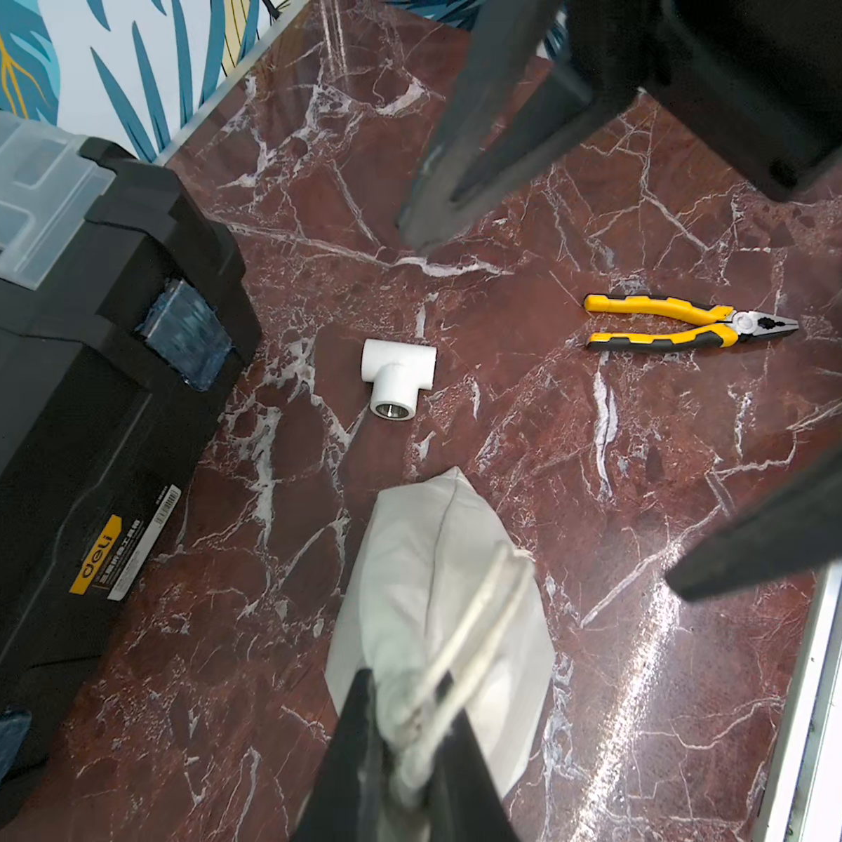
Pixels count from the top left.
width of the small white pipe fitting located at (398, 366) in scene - 6.1 centimeters
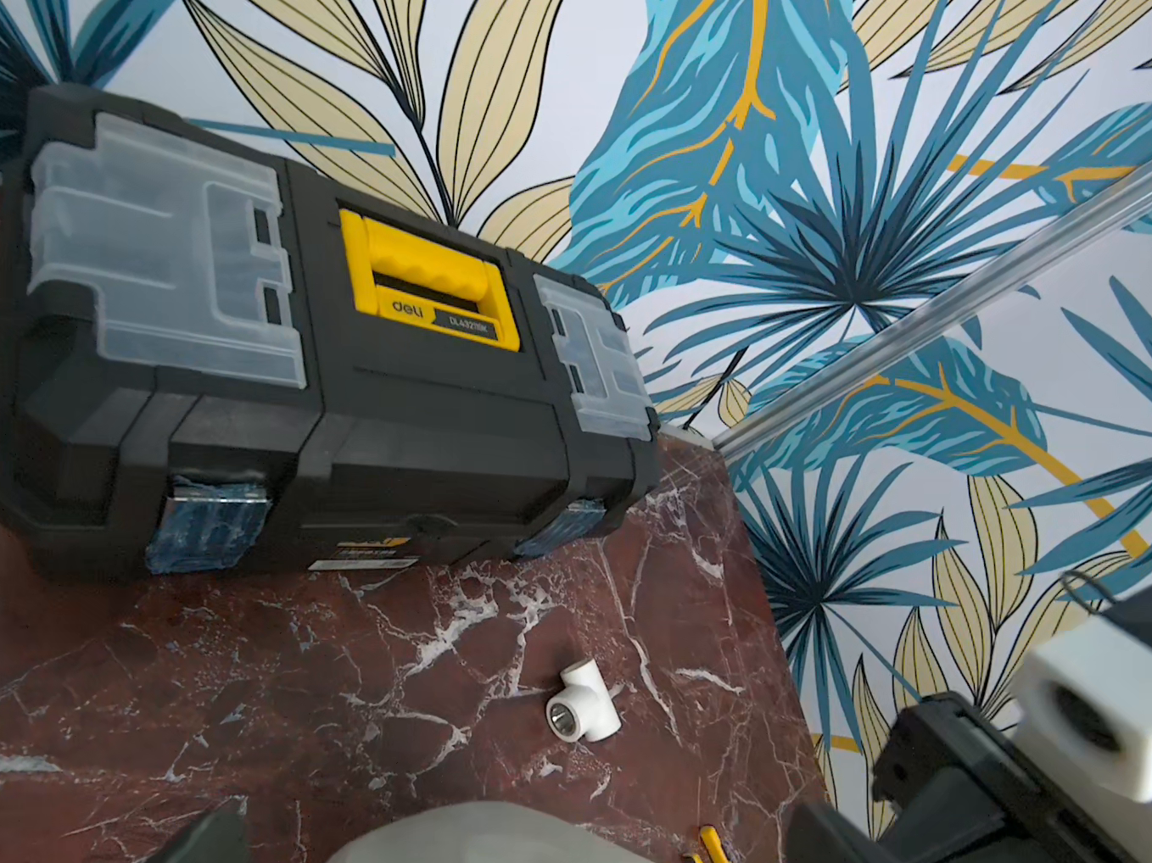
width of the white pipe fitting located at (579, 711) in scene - 6.0 centimeters
